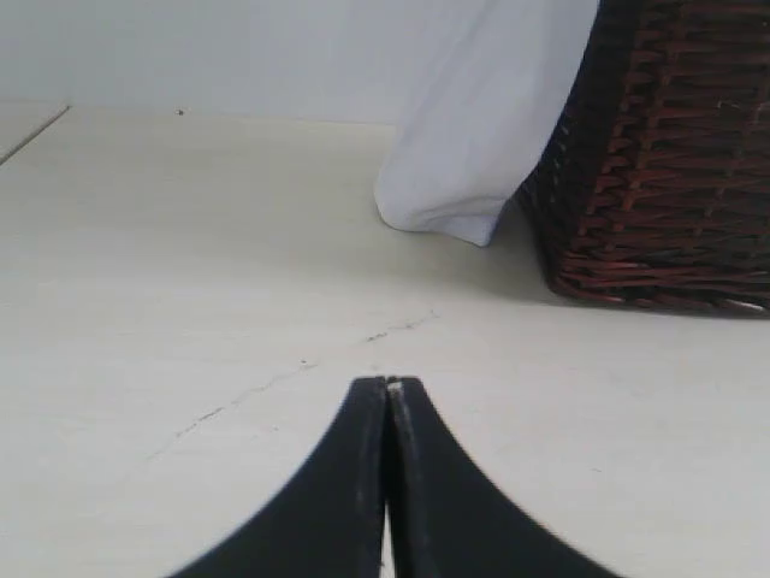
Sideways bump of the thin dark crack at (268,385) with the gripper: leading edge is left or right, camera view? left
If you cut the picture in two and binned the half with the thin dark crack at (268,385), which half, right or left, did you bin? left
